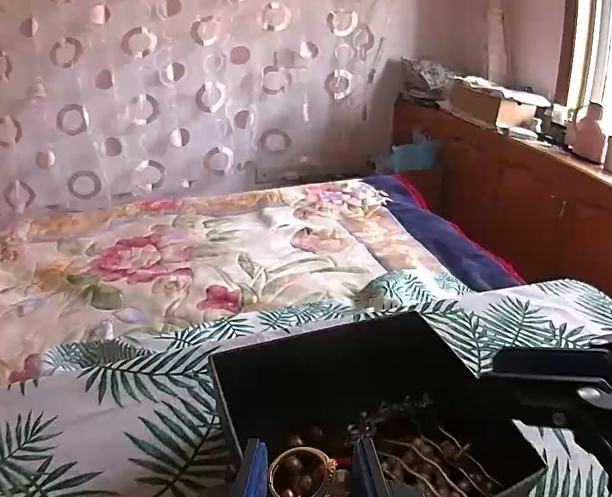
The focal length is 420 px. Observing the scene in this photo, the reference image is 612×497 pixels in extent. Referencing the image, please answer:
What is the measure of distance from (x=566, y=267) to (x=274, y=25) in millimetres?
1593

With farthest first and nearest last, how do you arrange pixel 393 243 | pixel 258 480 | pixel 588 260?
pixel 588 260, pixel 393 243, pixel 258 480

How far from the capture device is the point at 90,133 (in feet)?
5.554

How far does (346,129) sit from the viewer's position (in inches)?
82.86

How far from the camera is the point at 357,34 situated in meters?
1.908

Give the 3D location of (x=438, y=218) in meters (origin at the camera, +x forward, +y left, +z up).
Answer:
(1.254, -0.403, 0.104)

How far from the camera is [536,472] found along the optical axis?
0.146 m

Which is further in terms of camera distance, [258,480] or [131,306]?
[131,306]

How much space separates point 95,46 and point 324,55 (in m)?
1.045

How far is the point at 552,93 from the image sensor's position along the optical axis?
1.657 metres

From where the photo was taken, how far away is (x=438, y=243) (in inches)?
43.98

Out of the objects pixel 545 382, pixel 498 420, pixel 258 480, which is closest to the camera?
pixel 258 480

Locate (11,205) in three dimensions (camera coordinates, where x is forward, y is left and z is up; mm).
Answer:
(1647, 1378, 290)

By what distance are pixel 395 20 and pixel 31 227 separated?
189.0 centimetres

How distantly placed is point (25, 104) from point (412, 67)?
1.842 meters

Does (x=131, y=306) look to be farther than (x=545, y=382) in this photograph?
Yes

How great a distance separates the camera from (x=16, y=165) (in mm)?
1596

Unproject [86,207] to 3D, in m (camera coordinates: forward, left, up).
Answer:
(1.822, 1.037, 0.244)

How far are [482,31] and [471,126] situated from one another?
63.8 cm

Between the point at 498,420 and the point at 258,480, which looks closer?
the point at 258,480

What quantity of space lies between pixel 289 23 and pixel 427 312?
184.8 cm

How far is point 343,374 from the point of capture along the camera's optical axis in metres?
0.233

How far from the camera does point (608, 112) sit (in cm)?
130.2
